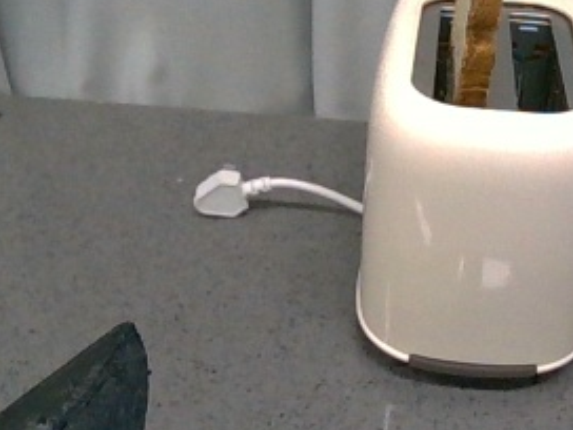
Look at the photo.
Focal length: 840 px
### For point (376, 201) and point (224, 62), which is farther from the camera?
Point (224, 62).

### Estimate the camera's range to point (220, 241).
0.585 m.

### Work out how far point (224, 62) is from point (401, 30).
0.287 m.

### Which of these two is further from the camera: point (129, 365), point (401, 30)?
Point (401, 30).

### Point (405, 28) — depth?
0.470 m.

